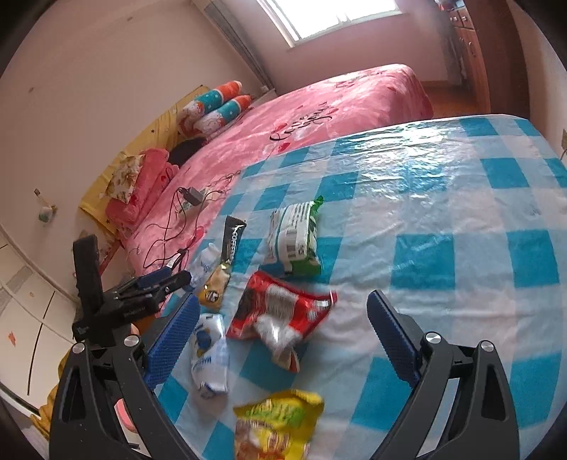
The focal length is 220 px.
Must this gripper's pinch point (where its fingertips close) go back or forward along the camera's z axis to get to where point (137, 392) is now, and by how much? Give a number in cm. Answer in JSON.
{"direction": "back", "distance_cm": 8.9}

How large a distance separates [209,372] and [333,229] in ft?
0.65

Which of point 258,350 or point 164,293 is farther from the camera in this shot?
point 164,293

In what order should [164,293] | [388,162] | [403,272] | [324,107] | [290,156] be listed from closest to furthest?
[403,272], [164,293], [388,162], [290,156], [324,107]

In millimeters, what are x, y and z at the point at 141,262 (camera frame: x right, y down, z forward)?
(-646, 125, 819)

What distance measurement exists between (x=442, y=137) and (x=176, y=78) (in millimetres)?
2748

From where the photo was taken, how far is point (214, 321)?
21.2 cm

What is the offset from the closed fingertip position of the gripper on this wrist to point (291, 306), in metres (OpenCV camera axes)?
(0.004, 0.022, 0.042)

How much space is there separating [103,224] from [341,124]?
208.0cm

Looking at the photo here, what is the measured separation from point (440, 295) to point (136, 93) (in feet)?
8.87

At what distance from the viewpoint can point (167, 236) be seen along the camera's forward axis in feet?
2.68

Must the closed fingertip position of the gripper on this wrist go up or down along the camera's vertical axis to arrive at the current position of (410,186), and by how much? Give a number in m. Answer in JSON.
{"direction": "up", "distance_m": 0.091}

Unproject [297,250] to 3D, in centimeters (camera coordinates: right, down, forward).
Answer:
(1.1, 1.5, 20.8)

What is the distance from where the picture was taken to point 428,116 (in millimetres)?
1071

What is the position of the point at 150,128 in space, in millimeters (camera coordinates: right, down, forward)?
(-1395, -1091, 1738)

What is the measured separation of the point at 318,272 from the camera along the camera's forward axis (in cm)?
20.2

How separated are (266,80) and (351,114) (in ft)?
8.03

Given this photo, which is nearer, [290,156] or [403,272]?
[403,272]

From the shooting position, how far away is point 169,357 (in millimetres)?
72

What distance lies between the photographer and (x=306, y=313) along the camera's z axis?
15.7cm

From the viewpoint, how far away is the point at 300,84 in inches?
90.03

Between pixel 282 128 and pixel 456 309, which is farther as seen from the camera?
pixel 282 128

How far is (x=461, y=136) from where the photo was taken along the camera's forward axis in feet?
0.69

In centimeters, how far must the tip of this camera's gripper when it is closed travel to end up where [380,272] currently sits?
9.4

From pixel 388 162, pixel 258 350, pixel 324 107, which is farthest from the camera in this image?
pixel 324 107

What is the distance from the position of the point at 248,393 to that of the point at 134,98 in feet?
8.58

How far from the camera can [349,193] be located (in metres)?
0.26
